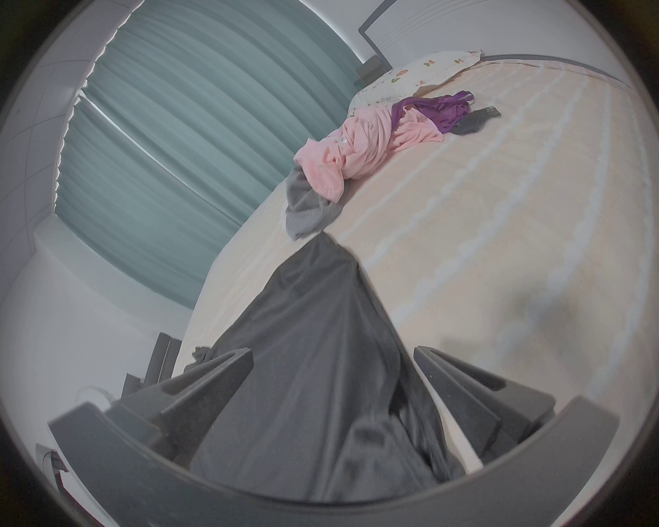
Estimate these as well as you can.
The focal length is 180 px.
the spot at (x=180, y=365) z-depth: 60.4 centimetres
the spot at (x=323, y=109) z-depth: 112.2 centimetres
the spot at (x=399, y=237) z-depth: 20.0 centimetres
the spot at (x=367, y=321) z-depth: 16.3 centimetres
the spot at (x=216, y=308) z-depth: 55.2 centimetres
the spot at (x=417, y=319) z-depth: 13.9 centimetres
